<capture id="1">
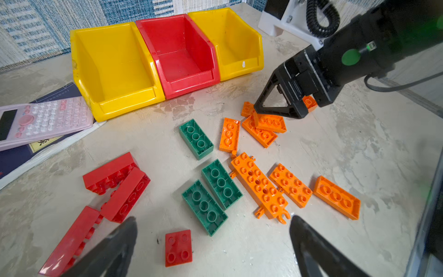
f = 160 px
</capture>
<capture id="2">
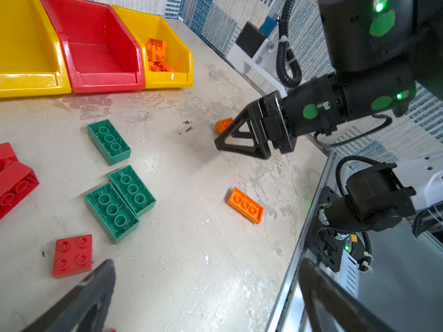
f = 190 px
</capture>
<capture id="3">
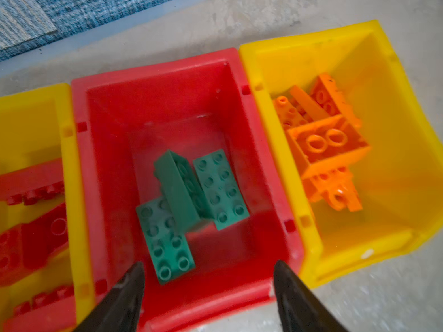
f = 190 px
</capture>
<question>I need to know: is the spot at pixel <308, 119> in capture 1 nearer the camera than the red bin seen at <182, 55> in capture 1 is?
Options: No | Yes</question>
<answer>Yes</answer>
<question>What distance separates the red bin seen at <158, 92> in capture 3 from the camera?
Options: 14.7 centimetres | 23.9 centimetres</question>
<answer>14.7 centimetres</answer>
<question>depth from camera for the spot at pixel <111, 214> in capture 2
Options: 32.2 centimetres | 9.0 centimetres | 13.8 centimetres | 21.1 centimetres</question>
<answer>21.1 centimetres</answer>
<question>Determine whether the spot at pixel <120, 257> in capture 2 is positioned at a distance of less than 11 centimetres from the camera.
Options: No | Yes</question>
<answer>No</answer>
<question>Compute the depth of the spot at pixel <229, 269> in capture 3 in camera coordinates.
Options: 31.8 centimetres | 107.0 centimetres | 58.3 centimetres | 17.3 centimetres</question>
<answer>17.3 centimetres</answer>
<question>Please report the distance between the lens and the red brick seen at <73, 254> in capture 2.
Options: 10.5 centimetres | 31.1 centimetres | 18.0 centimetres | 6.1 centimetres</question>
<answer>18.0 centimetres</answer>
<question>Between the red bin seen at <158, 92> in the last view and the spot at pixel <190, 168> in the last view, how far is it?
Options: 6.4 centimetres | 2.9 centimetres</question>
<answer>6.4 centimetres</answer>
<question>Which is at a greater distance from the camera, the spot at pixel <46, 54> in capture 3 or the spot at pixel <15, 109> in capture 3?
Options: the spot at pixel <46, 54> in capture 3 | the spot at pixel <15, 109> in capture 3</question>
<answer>the spot at pixel <46, 54> in capture 3</answer>
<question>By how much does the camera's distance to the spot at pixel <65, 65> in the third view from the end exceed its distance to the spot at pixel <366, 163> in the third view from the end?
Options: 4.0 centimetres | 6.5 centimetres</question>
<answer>6.5 centimetres</answer>
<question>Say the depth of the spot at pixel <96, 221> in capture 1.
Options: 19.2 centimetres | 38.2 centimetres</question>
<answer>19.2 centimetres</answer>
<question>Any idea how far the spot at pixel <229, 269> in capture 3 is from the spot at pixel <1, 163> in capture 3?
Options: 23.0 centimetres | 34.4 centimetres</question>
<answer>23.0 centimetres</answer>
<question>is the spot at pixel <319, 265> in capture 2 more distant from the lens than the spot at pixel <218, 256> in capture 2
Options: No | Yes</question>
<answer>Yes</answer>
